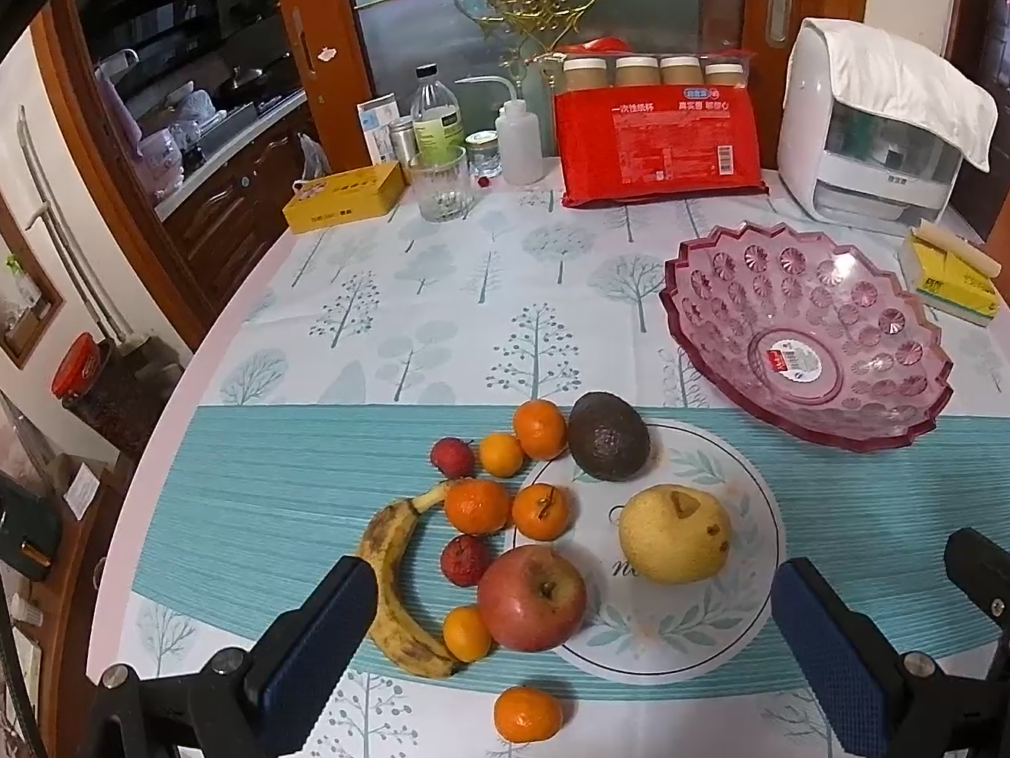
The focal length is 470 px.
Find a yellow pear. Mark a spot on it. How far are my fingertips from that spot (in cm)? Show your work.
Where the fingertips would meet: at (568, 550), depth ~ 13.1 cm
Yellow pear: at (676, 532), depth ~ 26.7 cm
Ahead = object depth - fingertip depth = 26.7 - 13.1 = 13.6 cm
Right of the fingertips ~ 6.3 cm
Down from the fingertips ~ 2.7 cm
Total distance = sqrt(ahead**2 + right**2 + down**2) = sqrt(13.6**2 + 6.3**2 + 2.7**2) = 15.2 cm
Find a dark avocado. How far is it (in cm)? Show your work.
Pixel: (608, 436)
Edge pixels: (569, 419), (647, 458)
Size in the image = sqrt((647 - 569)**2 + (458 - 419)**2) = 87 px
Physical size ~ 6.1 cm
Depth = focal length * physical size / size in the image = 470 * 6.1 / 87 = 33.0 cm
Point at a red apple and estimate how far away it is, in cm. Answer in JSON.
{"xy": [531, 595], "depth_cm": 25.3}
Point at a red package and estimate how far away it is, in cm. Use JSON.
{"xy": [629, 142], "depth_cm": 50.3}
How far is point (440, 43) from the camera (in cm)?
53.9
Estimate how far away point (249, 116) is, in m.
1.147
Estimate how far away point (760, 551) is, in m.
0.312
